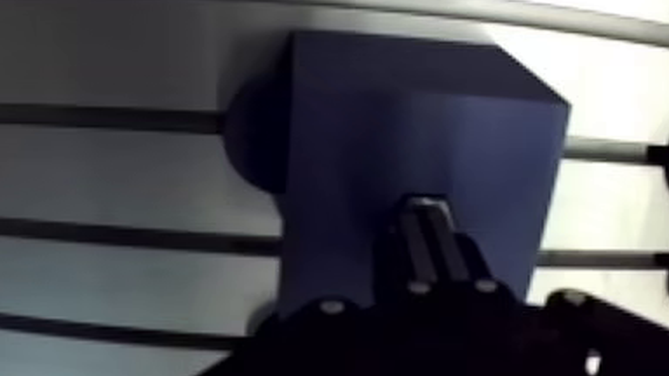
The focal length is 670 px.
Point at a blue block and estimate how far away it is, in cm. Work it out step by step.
Location: (427, 117)
Edges: (287, 171), (552, 184)
Size in pixels = √((552 − 287)² + (184 − 171)²) = 265 px
Real size ≈ 7.3 cm
Depth = focal length × real size / size in pixels = 670 × 7.3 / 265 = 18.5 cm
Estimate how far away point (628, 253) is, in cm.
27.6
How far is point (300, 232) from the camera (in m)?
0.181
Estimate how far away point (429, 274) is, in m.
0.145
